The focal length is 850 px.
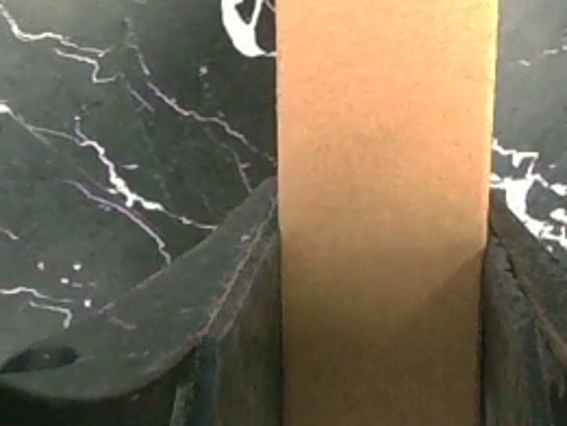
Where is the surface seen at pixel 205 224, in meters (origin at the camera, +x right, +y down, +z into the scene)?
(-0.022, 0.003, 0.250)

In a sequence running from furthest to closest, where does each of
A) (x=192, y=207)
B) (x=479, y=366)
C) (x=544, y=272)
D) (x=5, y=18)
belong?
(x=192, y=207) → (x=5, y=18) → (x=479, y=366) → (x=544, y=272)

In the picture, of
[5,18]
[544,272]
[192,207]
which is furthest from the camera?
[192,207]

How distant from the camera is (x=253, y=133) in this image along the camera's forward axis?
0.797 feet

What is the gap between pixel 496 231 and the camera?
11.8cm

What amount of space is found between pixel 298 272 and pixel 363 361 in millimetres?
17

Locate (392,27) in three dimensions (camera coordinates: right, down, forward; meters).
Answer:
(0.014, -0.024, 0.108)

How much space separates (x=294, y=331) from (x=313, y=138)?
29 millimetres

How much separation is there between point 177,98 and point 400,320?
13.1 centimetres

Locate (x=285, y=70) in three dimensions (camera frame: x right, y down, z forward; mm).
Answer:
(0, -19, 111)

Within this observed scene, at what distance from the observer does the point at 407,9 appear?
0.349ft

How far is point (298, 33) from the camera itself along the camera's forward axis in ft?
0.357

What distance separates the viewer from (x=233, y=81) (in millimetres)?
237

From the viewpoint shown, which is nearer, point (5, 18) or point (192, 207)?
point (5, 18)

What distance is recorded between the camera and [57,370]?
75mm

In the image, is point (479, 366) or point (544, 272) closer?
point (544, 272)

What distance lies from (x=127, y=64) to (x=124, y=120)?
0.016m

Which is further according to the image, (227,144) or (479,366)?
(227,144)

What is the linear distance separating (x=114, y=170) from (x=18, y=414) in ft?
0.651

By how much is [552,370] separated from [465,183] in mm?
43

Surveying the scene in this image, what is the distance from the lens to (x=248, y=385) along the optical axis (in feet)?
0.350

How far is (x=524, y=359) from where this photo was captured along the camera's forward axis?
0.297 feet

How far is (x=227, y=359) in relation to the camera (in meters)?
0.093
